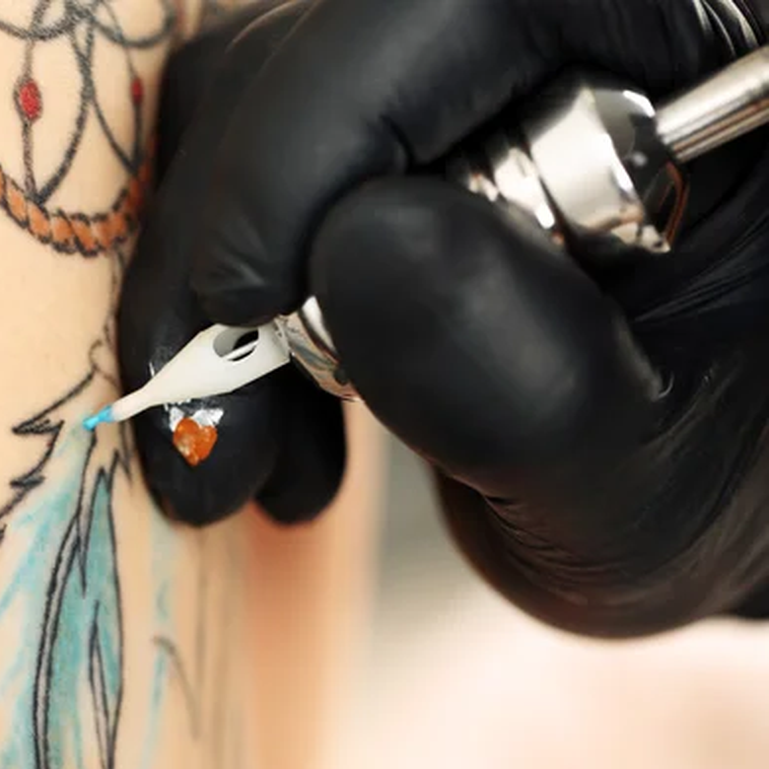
Input: Does the tattoo needle measure less than 2 cm from side to side? Reply YES or NO.
Output: YES
Input: distance from camera to the tattoo needle?
Output: Approximately 25.6 cm
